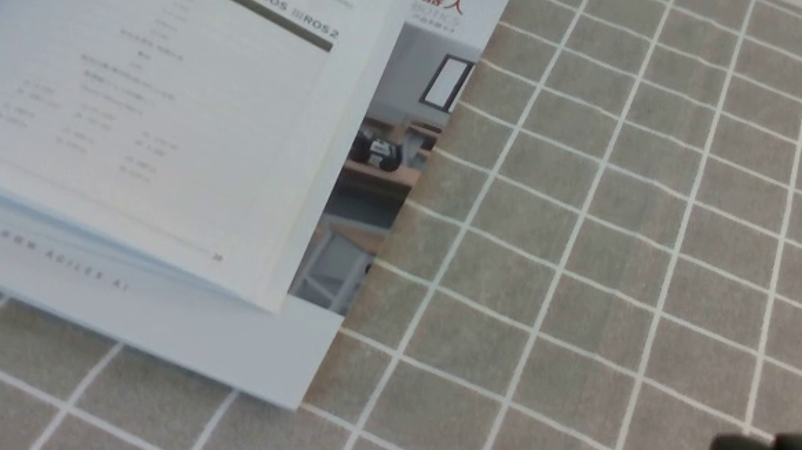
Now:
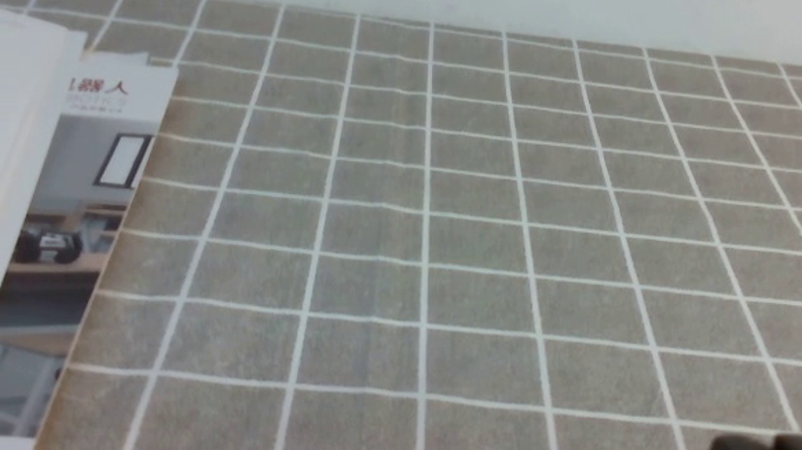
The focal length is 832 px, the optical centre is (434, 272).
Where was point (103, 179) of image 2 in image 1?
[428, 98]
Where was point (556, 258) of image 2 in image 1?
[801, 282]
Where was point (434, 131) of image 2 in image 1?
[723, 114]
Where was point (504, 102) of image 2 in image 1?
out of view
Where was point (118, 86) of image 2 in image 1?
[456, 3]
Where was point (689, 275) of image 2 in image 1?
out of view
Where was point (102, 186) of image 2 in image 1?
[426, 104]
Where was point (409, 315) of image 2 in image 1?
[648, 299]
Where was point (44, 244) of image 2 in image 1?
[374, 148]
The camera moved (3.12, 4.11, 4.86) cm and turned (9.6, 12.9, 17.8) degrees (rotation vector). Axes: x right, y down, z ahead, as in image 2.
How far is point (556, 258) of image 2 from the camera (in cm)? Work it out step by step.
In image 1: (801, 282)
Lens distortion: small
Without the rotation = (801, 282) rotated by (-9.6, -12.9, -17.8) degrees = (605, 337)
Shift in y = 337 − 258 = 79 px
Pixels from centre = 337 − 272 = 65 px
Depth = (focal length × move down − pixels from centre × move ahead) ÷ shift = (832 × 4.11 − 65 × 4.86) ÷ 79 = (3419.52 − 315.9) ÷ 79 = 3103.62 ÷ 79 = 39.3 cm
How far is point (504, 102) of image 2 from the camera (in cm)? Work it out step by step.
In image 1: out of view, so can't triangulate
Depth ≈ 49.1 cm
